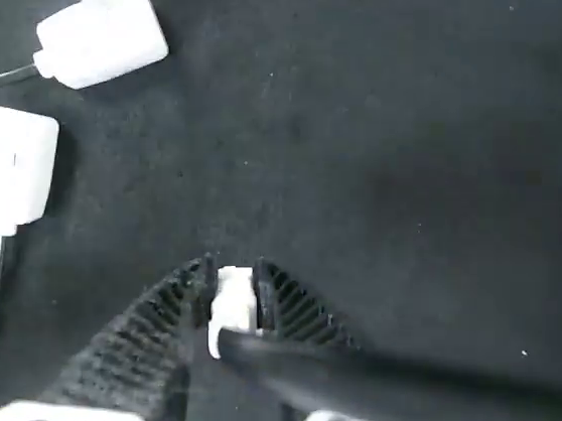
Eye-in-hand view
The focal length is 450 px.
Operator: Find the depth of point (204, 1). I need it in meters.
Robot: 0.219 meters
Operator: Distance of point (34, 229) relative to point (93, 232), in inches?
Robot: 1.1 inches
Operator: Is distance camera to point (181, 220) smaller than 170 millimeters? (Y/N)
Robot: N
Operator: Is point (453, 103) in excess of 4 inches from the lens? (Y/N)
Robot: Y
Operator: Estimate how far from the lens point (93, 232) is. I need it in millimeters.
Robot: 220 millimeters
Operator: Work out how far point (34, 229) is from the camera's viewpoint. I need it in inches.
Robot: 8.7 inches
